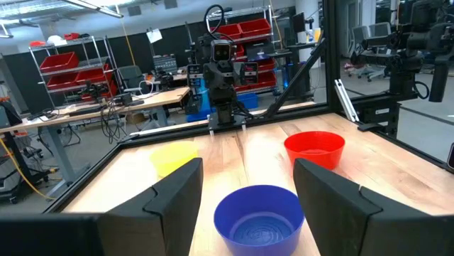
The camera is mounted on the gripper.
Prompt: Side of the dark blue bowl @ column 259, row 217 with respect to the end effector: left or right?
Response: Pretty sure it's right.

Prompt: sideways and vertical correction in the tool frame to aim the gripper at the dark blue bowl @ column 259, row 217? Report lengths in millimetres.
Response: Move the gripper 35 millimeters right and 190 millimeters down.

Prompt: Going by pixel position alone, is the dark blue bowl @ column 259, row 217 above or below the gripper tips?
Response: In the 2D image, the dark blue bowl @ column 259, row 217 is below the gripper tips.

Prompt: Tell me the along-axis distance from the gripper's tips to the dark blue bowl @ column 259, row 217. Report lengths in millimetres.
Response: About 187 millimeters along the axis.

